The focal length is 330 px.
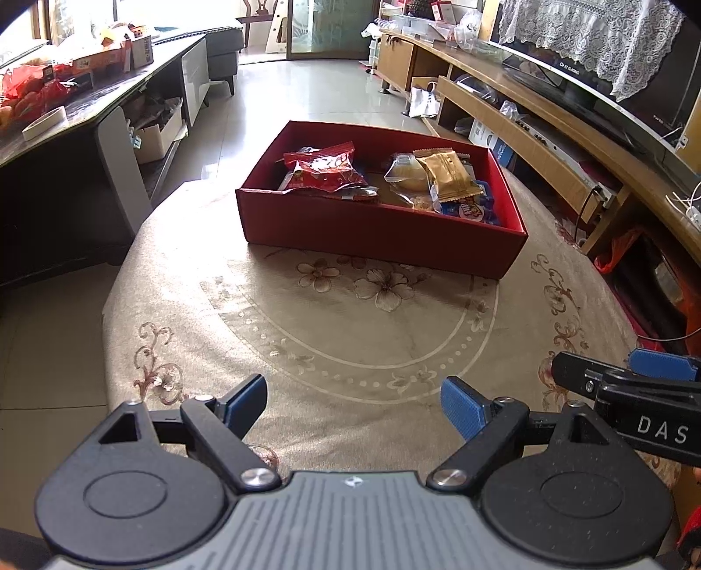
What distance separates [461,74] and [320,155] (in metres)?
0.83

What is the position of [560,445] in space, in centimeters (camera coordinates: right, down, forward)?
(5.1, 3.5, 6.3)

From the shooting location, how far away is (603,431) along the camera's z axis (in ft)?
0.23

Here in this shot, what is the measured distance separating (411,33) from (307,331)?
1.46m

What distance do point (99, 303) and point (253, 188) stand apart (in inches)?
19.59

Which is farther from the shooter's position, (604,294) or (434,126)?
(434,126)

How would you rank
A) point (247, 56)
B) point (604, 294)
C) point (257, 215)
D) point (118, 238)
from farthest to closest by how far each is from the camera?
1. point (247, 56)
2. point (118, 238)
3. point (604, 294)
4. point (257, 215)

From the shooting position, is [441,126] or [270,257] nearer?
[270,257]

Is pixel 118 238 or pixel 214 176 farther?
pixel 214 176

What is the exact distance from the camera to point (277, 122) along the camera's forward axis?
1.16m

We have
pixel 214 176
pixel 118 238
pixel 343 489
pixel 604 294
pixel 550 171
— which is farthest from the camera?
pixel 214 176

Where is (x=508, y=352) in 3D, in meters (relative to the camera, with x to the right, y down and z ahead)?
(0.146, 0.045, 0.283)

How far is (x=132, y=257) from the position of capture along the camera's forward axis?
0.31 m

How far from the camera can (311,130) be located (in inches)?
15.38

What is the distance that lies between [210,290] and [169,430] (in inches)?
9.11

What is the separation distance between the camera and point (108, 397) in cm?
21.9

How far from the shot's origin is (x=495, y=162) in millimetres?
359

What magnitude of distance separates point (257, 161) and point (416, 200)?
17.9 cm

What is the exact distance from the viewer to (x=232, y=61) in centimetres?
122.5

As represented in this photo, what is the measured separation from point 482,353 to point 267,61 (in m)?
2.74

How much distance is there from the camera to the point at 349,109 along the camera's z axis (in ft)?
4.30

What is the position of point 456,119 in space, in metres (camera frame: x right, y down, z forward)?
(0.341, -0.626, 0.933)

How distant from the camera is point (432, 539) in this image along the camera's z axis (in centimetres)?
4.3
